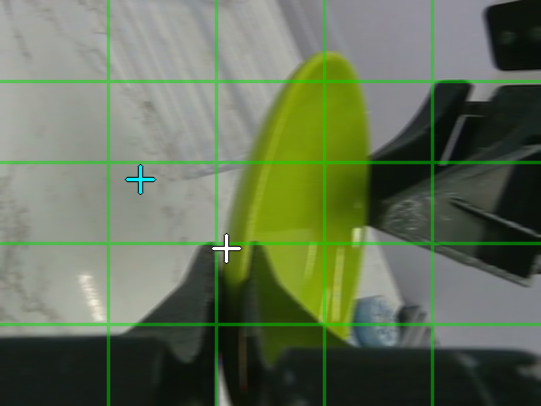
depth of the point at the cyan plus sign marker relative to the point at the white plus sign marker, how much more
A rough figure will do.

about 278 millimetres

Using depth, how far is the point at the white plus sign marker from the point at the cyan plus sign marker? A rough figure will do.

about 298 millimetres

